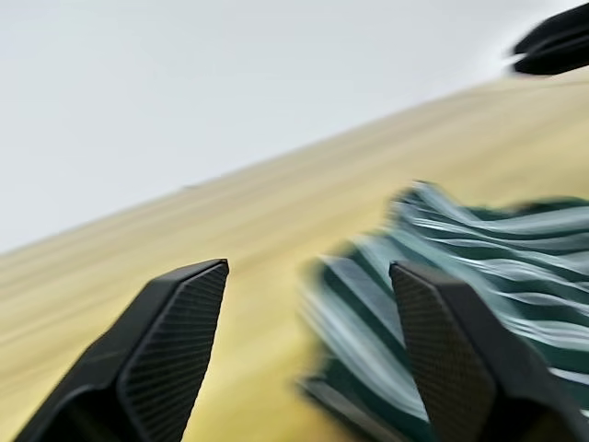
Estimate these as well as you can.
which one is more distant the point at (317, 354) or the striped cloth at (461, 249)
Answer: the striped cloth at (461, 249)
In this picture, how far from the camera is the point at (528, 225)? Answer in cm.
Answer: ~23.3 centimetres
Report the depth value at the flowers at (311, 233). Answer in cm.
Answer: no flowers visible
